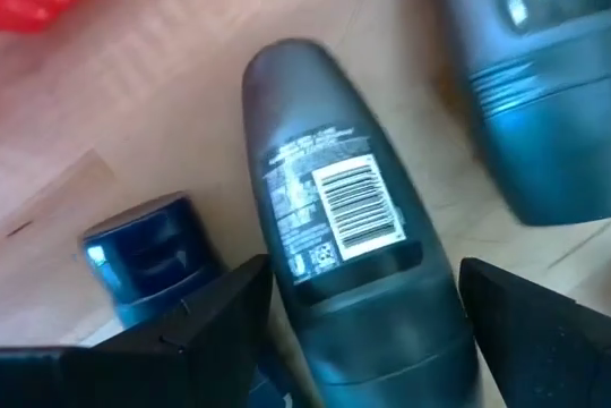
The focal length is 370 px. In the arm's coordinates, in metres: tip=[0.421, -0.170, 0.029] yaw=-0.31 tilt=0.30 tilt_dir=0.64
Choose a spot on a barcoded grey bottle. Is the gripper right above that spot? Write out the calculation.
Barcoded grey bottle: at (329, 204)
Where the gripper would land: (367, 271)
Error right in the picture ≈ -0.014 m
Error up in the picture ≈ 0.023 m
Picture right, in the arm's axes = (cos(yaw), sin(yaw)) = (cos(-0.31), sin(-0.31)) = (0.952, -0.305)
Picture up, in the arm's axes = (-sin(yaw), cos(yaw)) = (0.305, 0.952)
Move = error right × picture right + error up × picture up = -0.014 × (0.952, -0.305) + 0.023 × (0.305, 0.952) = (-0.006, 0.026) m
Target = tip + move = (0.421, -0.170) + (-0.006, 0.026) = (0.415, -0.144) m
Length of the move = √((-0.006)² + 0.026²) = 0.027 m
Lined up (within 0.02 m)? 0.027 ≥ 0.02, so no
